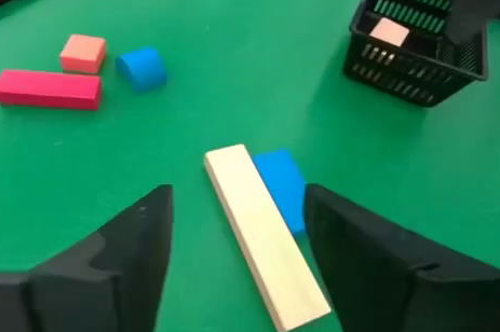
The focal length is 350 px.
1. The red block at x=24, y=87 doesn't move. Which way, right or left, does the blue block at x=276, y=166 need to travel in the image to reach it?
Left.
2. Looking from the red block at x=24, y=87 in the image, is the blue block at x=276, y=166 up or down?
Down.
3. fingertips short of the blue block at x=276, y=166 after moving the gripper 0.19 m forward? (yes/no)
No.
